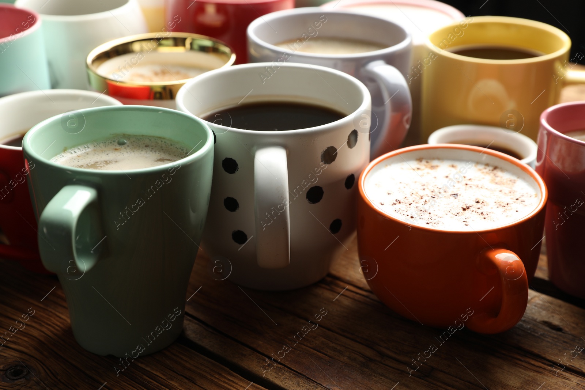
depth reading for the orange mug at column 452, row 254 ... 43.2 centimetres.
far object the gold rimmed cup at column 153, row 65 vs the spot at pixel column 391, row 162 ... The gold rimmed cup at column 153, row 65.
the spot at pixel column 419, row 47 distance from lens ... 59.0 centimetres.
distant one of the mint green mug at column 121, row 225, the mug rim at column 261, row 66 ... The mug rim.
